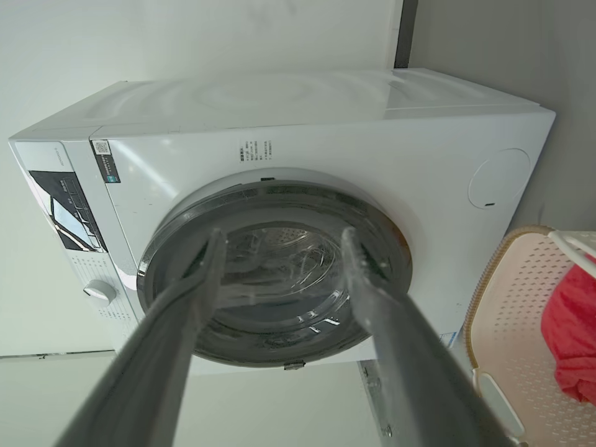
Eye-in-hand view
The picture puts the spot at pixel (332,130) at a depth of 45.3 centimetres.
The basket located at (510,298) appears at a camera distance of 54.4 centimetres.
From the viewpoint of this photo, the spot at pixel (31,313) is 135.1 centimetres away.
